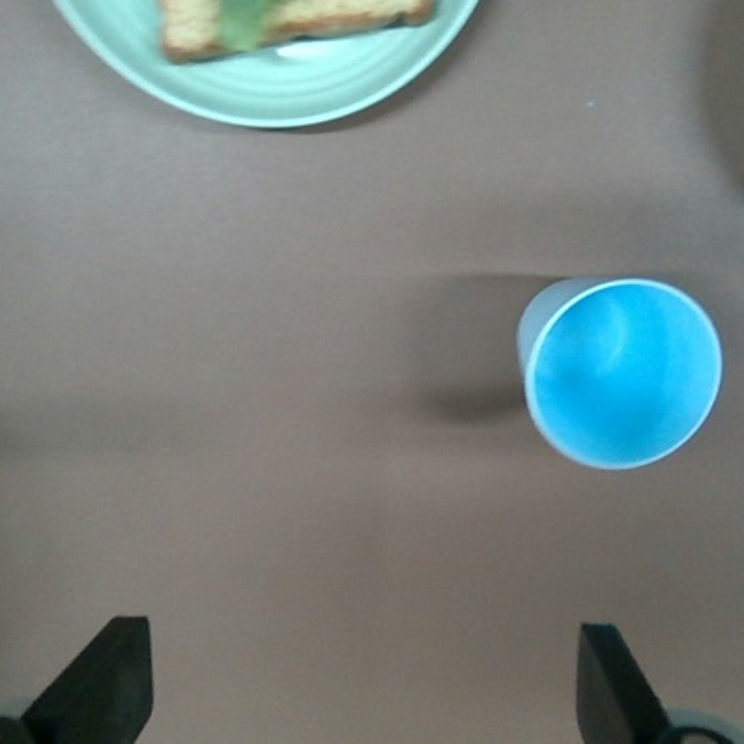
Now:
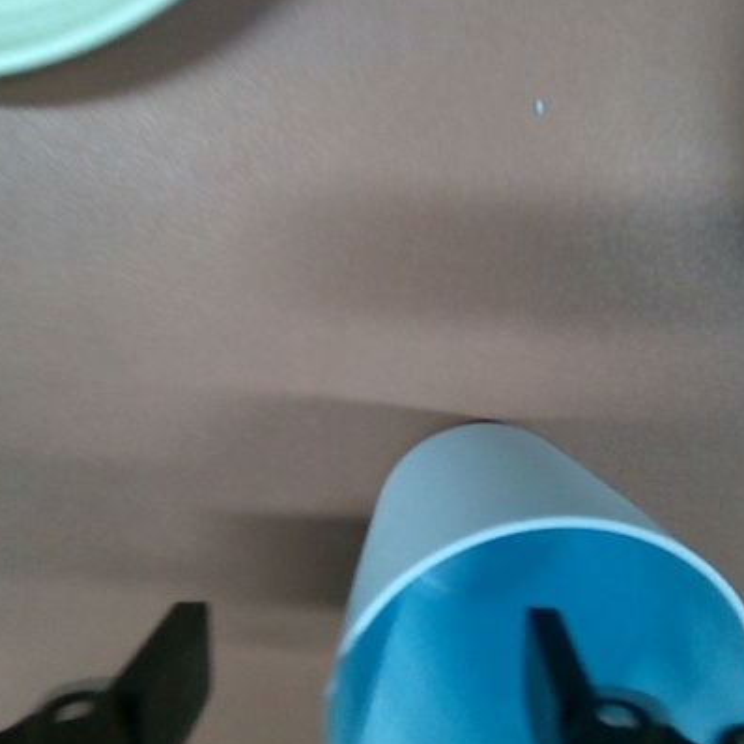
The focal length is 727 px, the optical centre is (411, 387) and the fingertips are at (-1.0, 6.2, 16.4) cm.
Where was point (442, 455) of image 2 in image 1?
[546, 295]
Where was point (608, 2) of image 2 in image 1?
[621, 45]
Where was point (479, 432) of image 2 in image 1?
[565, 283]
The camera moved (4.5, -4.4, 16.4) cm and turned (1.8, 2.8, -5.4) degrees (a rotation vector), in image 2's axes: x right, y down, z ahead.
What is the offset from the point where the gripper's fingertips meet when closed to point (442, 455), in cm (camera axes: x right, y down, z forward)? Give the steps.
Match in image 1: (546, 295)
Lens distortion: small
Corrected for the turn = (546, 295) rotated by (-1.8, -2.8, 5.4) degrees = (516, 330)
Disparity in y = 330 − 455 = -125 px
Pixels from centre = 330 − 387 = -57 px
Depth = (focal length × move down − pixels from centre × move ahead) / disparity = (727 × (-4.4) − (-57) × 16.4) / (-125) = (-3198.8 − (-934.8)) / (-125) = -2264 / (-125) = 18.1 cm
Right of the camera = (x − centre x) × depth / focal length = (442 − 411) × 18.1 / 727 = 0.8 cm
Down from the camera = (y − centre y) × depth / focal length = (455 − 387) × 18.1 / 727 = 1.7 cm
Offset = (right, down, depth) − fingertips = (0.8, 1.7, 18.1) − (-1.0, 6.2, 16.4) = (1.8, -4.5, 1.7) cm
Between the fingers? no
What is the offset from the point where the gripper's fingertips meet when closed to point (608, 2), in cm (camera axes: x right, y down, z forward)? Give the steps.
Match in image 1: (621, 45)
Lens distortion: small
Corrected for the turn = (621, 45) rotated by (-1.8, -2.8, 5.4) degrees = (610, 96)
Disparity in y = 96 − 2 = 94 px
Pixels from centre = 96 − 387 = -291 px
Depth = (focal length × move down − pixels from centre × move ahead) / disparity = (727 × (-4.4) − (-291) × 16.4) / 94 = (-3198.8 − (-4772.4)) / 94 = 1573.6 / 94 = 16.7 cm
Right of the camera = (x − centre x) × depth / focal length = (608 − 411) × 16.7 / 727 = 4.5 cm
Down from the camera = (y − centre y) × depth / focal length = (2 − 387) × 16.7 / 727 = -8.8 cm
Offset = (right, down, depth) − fingertips = (4.5, -8.8, 16.7) − (-1.0, 6.2, 16.4) = (5.5, -15.0, 0.3) cm
Between the fingers? no
